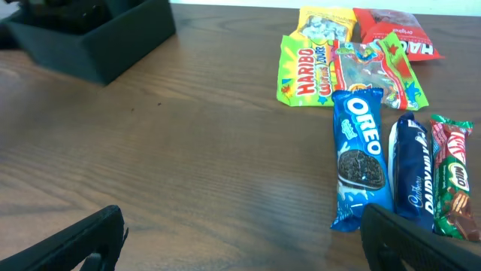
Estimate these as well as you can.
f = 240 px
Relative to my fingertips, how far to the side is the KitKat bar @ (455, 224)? Right by 17.8 cm.
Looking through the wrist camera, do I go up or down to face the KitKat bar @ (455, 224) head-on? Down.
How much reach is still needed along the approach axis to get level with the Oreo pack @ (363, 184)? ~9.1 cm.
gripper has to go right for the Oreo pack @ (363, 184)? Yes.
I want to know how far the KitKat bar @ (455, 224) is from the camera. ~19.9 cm.
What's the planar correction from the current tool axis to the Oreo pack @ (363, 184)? Right by 10.1 cm / down by 4.7 cm.
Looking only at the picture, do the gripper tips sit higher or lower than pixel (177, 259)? Higher.
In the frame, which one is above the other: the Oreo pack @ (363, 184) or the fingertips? The Oreo pack @ (363, 184).
